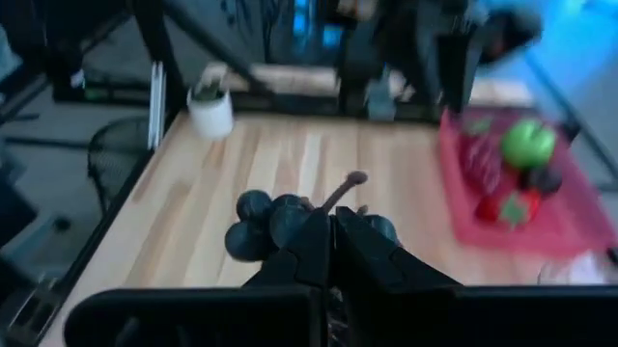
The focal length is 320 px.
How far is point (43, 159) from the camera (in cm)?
173.3
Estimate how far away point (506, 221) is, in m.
0.419
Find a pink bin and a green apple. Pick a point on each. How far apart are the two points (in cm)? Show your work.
Pink bin: pixel (522, 183), depth ≈ 49.7 cm
Green apple: pixel (528, 143), depth ≈ 50.5 cm
Offset across the image ≈ 6.7 cm
Depth offset = 50.5 − 49.7 = 0.8 cm
Straight-line distance = √(offset across the image² + depth offset²) = √(6.7² + 0.8²) = 6.7 cm
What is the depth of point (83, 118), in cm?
198.3
